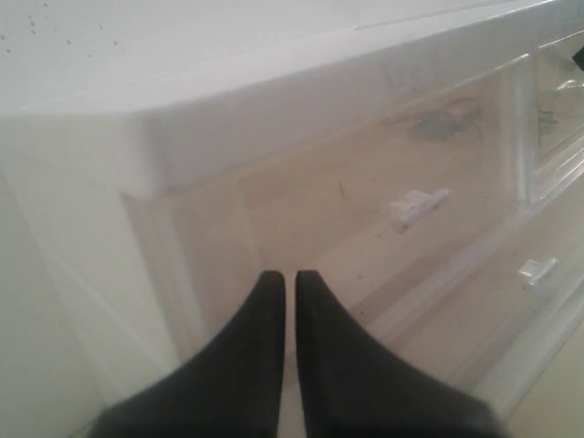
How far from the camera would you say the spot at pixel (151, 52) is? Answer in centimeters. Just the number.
31.8
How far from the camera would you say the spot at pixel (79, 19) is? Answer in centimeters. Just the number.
28.9
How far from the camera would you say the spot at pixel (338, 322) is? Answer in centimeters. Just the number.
8.7
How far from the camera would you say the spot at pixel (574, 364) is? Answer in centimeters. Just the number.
31.9
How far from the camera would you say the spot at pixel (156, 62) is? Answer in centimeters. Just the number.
32.1
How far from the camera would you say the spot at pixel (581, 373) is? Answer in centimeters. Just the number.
31.0
